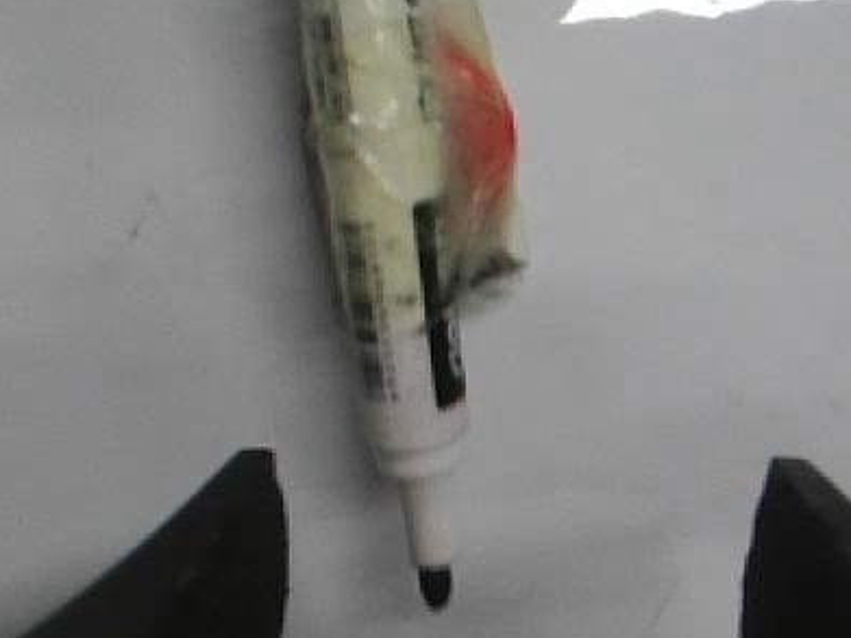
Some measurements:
**What's the straight-line gap from fingertip to the white marker?
a. 2 in b. 1 in**
a

